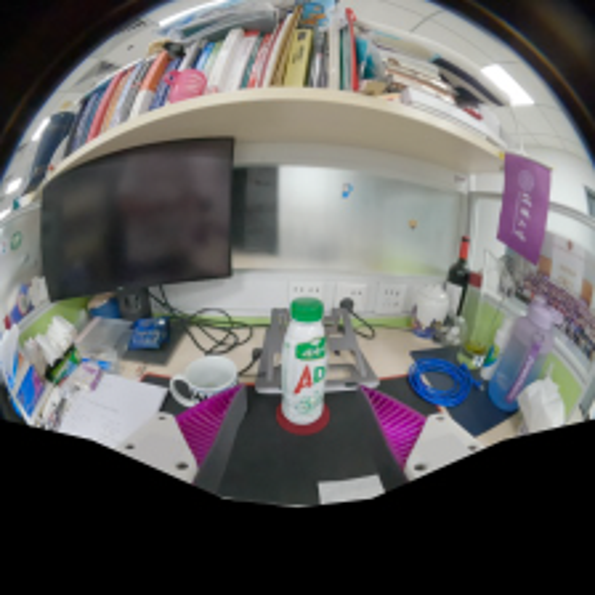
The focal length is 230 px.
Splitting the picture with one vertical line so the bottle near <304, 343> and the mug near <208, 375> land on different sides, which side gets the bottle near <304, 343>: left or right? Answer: right
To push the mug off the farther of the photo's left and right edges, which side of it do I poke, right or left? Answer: left
